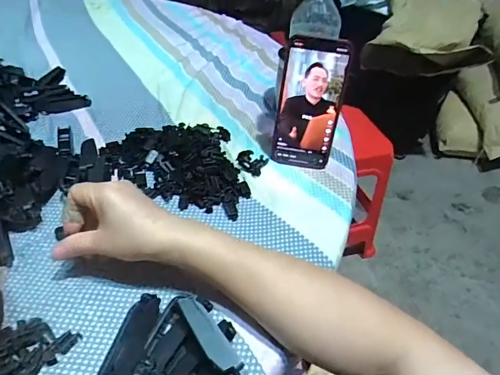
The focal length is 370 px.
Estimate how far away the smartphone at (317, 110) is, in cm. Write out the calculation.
Edge pixels: (318, 37), (299, 167)
True size parallel to the image plane ≈ 16.2 cm
Size in pixels = √((318 − 299)² + (167 − 37)²) = 131 px
Depth = focal length × true size / size in pixels = 370 × 16.2 / 131 = 45.8 cm
